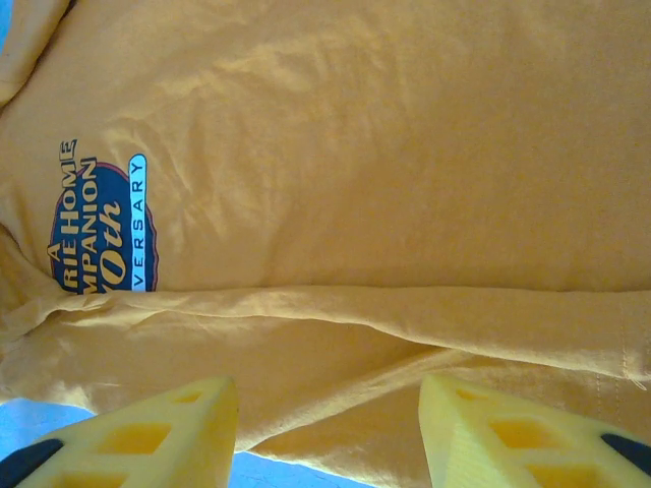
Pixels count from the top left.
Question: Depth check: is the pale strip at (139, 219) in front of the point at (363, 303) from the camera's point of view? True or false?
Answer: False.

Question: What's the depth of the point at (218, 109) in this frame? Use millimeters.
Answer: 269mm.

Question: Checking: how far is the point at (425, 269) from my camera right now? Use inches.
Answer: 7.8in.

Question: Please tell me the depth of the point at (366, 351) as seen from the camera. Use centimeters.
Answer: 21.4cm.

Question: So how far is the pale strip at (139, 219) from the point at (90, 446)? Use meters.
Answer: 0.277m.

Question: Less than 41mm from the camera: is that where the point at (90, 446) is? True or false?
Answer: False.

